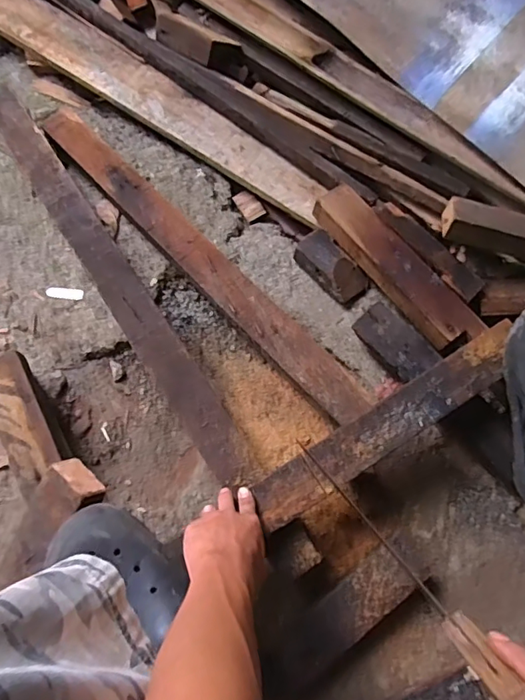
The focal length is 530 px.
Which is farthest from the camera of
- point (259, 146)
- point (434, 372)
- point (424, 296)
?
point (259, 146)

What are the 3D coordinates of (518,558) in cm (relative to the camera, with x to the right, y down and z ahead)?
(35.2, 28.6, 73.3)

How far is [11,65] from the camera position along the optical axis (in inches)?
40.07

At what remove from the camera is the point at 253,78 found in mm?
952

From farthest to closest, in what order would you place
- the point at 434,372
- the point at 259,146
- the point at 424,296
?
the point at 259,146 → the point at 424,296 → the point at 434,372

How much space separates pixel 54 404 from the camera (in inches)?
32.17

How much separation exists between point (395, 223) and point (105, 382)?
0.506 meters

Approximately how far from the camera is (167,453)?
2.634 ft

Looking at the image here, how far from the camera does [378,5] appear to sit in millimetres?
851

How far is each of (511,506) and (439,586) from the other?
15.1 centimetres

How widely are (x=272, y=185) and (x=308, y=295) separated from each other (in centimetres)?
19.4

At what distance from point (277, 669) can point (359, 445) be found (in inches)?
11.42

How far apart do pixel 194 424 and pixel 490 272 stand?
1.668 ft

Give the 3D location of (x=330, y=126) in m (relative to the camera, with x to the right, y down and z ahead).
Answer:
(0.109, -0.359, 0.856)

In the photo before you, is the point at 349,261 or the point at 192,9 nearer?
the point at 349,261

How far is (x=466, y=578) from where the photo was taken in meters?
0.724

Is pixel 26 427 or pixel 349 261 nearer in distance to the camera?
pixel 26 427

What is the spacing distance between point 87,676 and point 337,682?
20.98 inches

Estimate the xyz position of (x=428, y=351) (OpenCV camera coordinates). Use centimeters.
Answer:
(23.9, 0.1, 76.7)

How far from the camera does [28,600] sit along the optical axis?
32.5 cm

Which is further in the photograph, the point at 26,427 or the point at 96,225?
the point at 96,225

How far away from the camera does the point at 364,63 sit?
0.869 meters

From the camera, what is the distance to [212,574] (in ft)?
1.401
